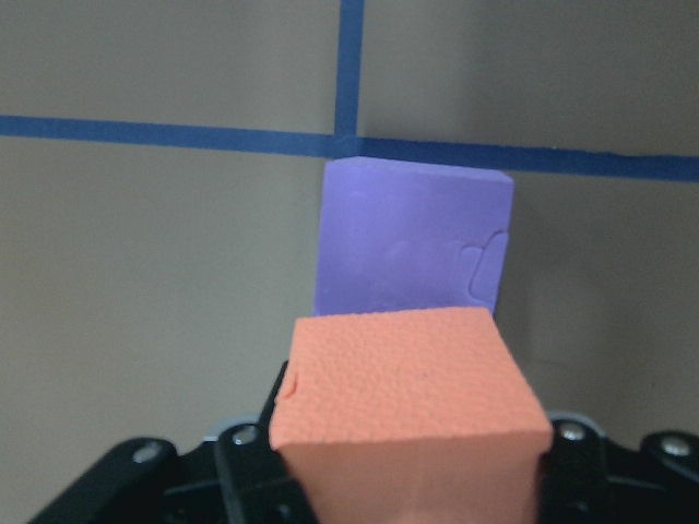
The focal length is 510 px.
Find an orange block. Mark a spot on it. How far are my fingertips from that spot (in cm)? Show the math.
Where the fingertips would meet: pixel (395, 384), depth: about 15.9 cm
Orange block: pixel (409, 420), depth: about 10.8 cm
Forward = object depth - fingertip depth = 10.8 - 15.9 = -5.1 cm
Right of the fingertips: about -0.1 cm
Down from the fingertips: about -0.5 cm
Straight-line distance = sqrt(forward^2 + right^2 + down^2) = sqrt((-5.1)^2 + (-0.1)^2 + (-0.5)^2) = 5.1 cm
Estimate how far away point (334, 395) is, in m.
0.116
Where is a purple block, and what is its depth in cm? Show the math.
Location: (413, 239)
Edge pixels: (319, 234), (505, 248)
Size in pixels = sqrt((505 - 319)^2 + (248 - 234)^2) = 187 px
Physical size: about 5.9 cm
Depth = focal length * physical size / size in pixels = 510 * 5.9 / 187 = 16.1 cm
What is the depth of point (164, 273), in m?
0.248
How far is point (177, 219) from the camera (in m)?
0.241
